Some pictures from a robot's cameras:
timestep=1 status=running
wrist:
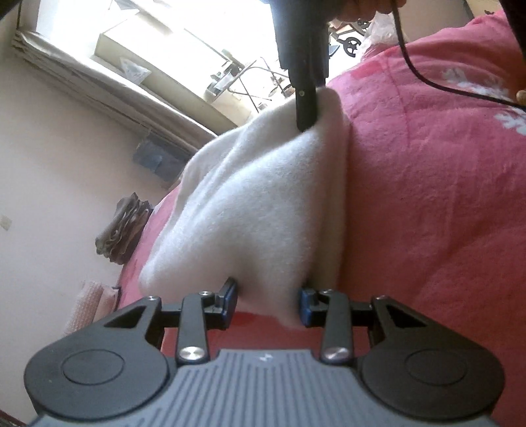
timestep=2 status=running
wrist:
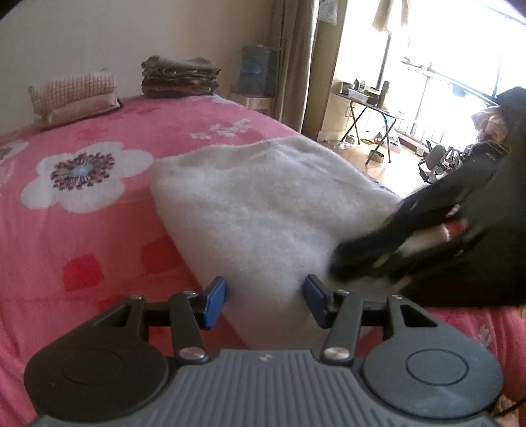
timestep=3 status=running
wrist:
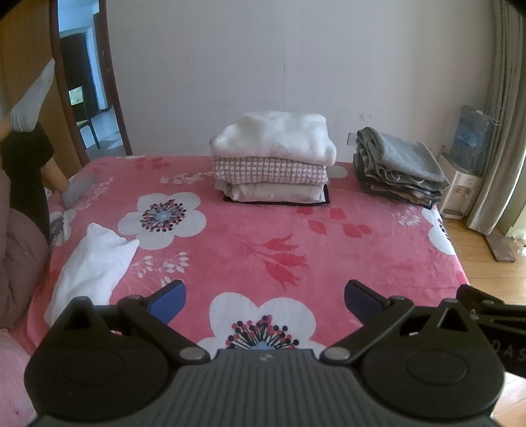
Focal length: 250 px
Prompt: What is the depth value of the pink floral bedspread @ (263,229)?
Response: Depth: 58.8 centimeters.

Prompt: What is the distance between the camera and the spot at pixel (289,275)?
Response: Somewhere near 49.4 centimeters.

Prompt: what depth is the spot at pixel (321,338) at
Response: It's roughly 39.1 centimeters from the lens.

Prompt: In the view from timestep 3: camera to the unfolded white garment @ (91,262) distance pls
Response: It's roughly 41.7 centimeters from the lens.

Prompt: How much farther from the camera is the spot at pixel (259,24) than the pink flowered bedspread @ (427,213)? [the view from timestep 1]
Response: Depth difference is 200.4 centimeters.

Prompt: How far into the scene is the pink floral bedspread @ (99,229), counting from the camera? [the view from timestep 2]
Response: Maybe 23.4 centimeters.

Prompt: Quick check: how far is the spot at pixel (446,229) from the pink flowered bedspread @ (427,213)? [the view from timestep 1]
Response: Approximately 1.8 centimeters.

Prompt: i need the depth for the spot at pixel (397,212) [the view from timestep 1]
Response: 15.1 centimeters, roughly.

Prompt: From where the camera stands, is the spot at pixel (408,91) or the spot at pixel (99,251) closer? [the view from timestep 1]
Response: The nearer one is the spot at pixel (408,91).

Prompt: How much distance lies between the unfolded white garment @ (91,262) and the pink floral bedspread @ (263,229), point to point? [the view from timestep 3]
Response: Around 40.1 centimeters.

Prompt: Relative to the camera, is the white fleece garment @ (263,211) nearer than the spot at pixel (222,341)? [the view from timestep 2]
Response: No

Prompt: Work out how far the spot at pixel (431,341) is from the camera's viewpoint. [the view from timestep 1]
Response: Looks like 5.7 centimeters.

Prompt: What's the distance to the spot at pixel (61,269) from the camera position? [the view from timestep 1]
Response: 125.7 centimeters from the camera.

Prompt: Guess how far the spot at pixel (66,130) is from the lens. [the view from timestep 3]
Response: I'd estimate 163.7 centimeters.

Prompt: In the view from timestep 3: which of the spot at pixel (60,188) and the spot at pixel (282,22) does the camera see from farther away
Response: the spot at pixel (282,22)

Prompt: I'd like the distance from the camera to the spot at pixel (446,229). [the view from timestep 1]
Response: It's about 11.7 centimeters away.

